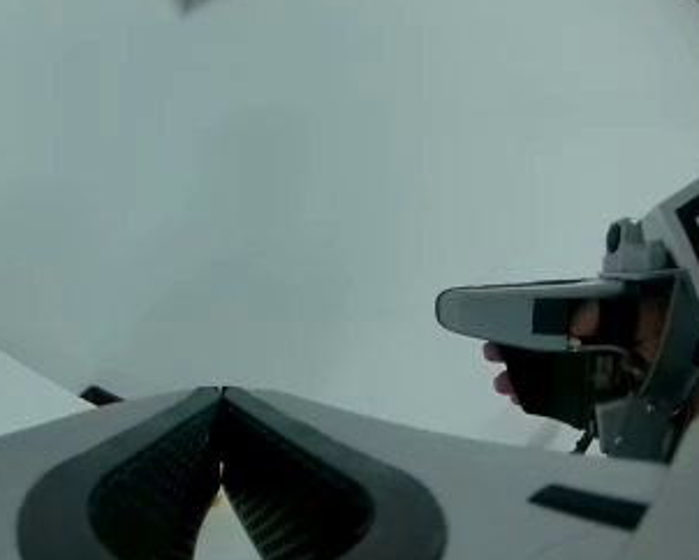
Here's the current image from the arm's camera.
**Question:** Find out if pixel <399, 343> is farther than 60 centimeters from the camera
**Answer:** Yes.

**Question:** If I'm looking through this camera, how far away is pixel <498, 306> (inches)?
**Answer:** 8.3 inches.

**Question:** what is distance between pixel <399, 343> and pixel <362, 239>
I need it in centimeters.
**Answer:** 37.3 centimeters.

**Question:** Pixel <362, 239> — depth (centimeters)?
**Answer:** 111.2 centimeters.

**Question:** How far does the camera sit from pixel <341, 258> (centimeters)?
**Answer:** 112.0 centimeters.

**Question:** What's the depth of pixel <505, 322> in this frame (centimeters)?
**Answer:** 20.9 centimeters.

